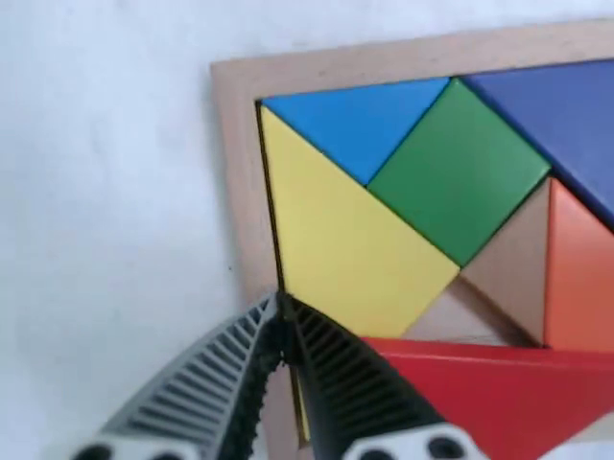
> In the camera image, which way does the gripper travel when it goes straight from the yellow triangle at (x=355, y=263) over to the green square at (x=463, y=170): left or right?
A: right
B: left
A
> Would it be false to say the green square at (x=463, y=170) is to the right of the yellow triangle at (x=355, y=263) from the camera's view?
A: no
B: yes
A
> Would the yellow triangle at (x=355, y=263) have a bigger row number than the blue triangle at (x=357, y=125) in an image array where row 0 is the top?
A: yes
B: no
A
